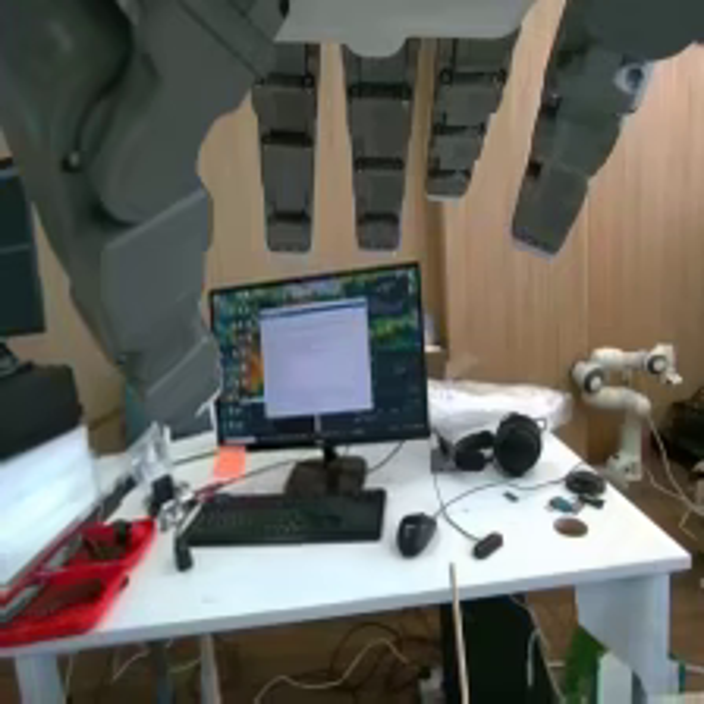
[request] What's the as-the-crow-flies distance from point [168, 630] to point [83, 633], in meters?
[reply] 0.15 m
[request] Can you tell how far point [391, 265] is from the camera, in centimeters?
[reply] 106 cm
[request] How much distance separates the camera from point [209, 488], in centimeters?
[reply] 115 cm
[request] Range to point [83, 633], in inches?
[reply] 29 in
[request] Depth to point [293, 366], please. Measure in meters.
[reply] 1.09 m
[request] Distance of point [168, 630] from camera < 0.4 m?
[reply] no
